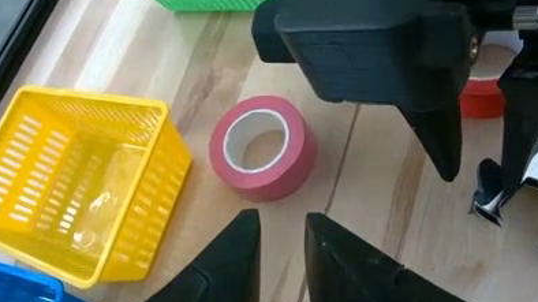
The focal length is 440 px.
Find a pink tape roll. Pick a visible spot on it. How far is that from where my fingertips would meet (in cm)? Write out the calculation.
Where the fingertips would meet: pixel (282, 230), depth ≈ 11.0 cm
Pink tape roll: pixel (262, 114), depth ≈ 27.4 cm
Forward = object depth - fingertip depth = 27.4 - 11.0 = 16.4 cm
Right of the fingertips ≈ 0.3 cm
Down from the fingertips ≈ -4.3 cm
Total distance = √(forward² + right² + down²) = √(16.4² + 0.3² + (-4.3)²) = 17.0 cm
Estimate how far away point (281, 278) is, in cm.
24.7
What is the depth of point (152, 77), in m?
0.364
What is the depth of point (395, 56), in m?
0.111
